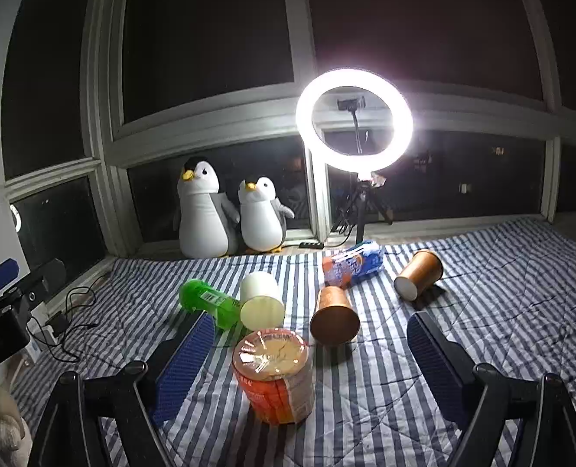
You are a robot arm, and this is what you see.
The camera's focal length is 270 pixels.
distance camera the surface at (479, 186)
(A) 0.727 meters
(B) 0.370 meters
A
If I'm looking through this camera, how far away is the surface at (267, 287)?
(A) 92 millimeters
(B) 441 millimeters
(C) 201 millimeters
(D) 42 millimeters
B
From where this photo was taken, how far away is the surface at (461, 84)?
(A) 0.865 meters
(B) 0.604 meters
B
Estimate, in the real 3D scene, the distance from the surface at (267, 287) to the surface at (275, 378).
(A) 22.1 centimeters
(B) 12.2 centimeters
A
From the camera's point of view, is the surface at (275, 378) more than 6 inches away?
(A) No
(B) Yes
B
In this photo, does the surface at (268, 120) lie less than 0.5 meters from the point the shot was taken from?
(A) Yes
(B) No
B
